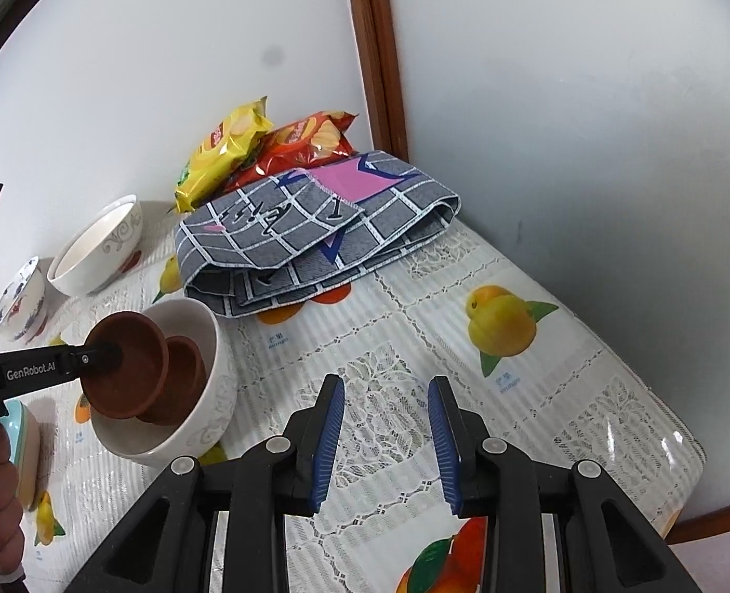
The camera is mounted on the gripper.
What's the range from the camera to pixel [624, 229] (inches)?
9.3 inches

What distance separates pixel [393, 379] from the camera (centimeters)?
20.7 centimeters

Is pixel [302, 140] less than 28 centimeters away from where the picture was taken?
no

